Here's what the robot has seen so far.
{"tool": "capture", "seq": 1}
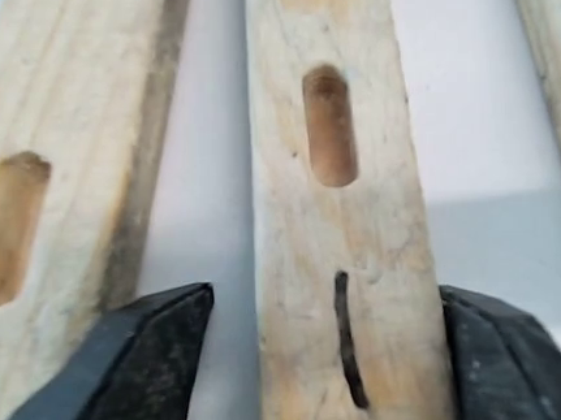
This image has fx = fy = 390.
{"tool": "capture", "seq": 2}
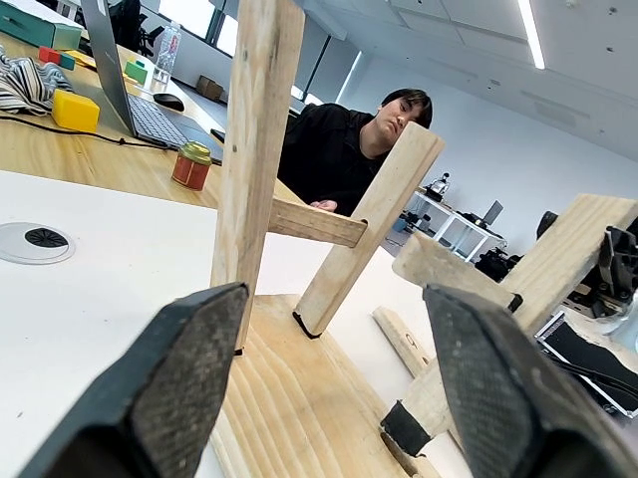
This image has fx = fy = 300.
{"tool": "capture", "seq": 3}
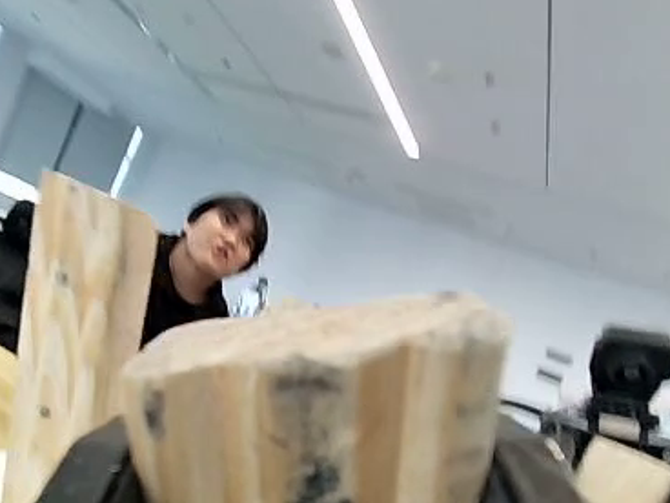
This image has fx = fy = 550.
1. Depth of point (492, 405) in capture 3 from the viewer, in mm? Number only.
66
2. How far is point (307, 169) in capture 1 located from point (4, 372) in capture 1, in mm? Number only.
77
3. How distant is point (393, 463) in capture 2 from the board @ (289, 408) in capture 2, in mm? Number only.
88
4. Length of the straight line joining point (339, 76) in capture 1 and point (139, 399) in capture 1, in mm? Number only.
83
